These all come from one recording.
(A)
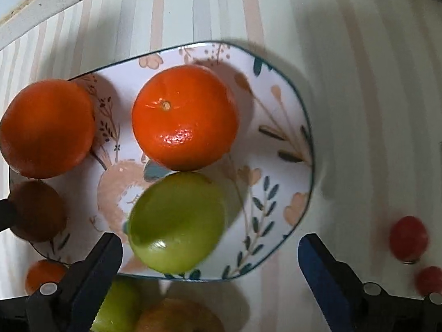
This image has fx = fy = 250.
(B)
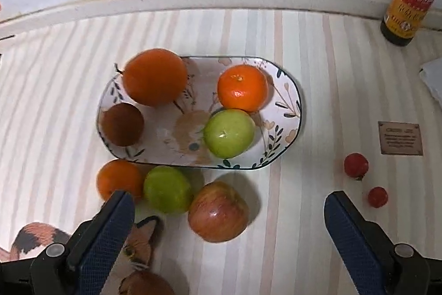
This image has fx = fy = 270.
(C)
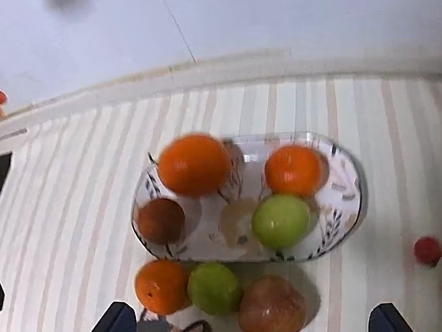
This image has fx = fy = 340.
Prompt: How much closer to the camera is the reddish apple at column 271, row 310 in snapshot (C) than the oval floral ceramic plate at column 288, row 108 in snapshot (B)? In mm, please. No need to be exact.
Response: 53mm

